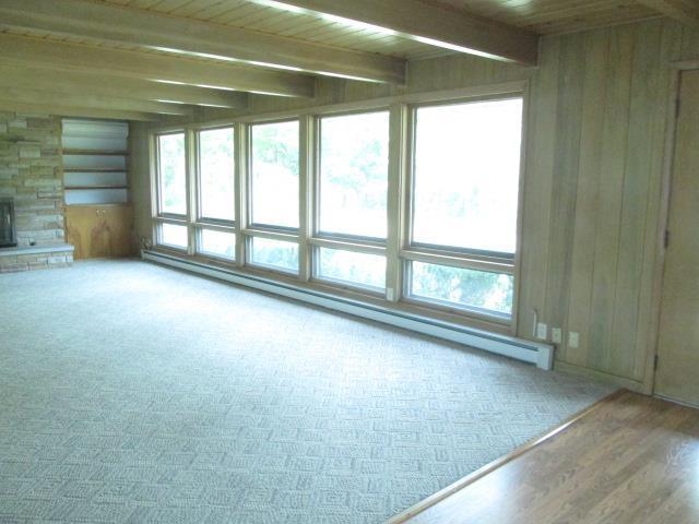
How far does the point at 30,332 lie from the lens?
5098 mm

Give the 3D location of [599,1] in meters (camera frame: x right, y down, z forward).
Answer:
(1.46, -1.53, 3.36)

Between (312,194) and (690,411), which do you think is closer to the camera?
(690,411)

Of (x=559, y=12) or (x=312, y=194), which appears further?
(x=312, y=194)

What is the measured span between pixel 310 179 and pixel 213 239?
2496 millimetres

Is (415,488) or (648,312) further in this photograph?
(648,312)

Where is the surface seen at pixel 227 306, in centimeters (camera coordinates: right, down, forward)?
(-131, 48, 617)

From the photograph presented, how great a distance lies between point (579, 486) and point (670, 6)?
2.44 m

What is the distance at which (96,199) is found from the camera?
9.70 meters

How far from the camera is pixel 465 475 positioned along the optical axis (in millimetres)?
2758

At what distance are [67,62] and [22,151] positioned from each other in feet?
14.9

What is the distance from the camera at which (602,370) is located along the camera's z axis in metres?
4.02

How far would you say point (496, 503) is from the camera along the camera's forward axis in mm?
2510

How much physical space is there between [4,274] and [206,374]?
215 inches

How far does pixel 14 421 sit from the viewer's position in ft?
10.7

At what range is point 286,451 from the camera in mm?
2975

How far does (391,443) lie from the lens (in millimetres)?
3078

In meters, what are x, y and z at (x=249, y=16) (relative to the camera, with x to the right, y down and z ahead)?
(-0.67, -1.64, 3.83)

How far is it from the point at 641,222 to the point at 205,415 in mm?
3012

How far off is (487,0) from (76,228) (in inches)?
313

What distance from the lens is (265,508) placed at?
97.1 inches

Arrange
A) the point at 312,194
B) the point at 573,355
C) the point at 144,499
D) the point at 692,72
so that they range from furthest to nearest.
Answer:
the point at 312,194 > the point at 573,355 > the point at 692,72 > the point at 144,499

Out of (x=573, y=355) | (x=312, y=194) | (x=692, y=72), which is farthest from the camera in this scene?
(x=312, y=194)
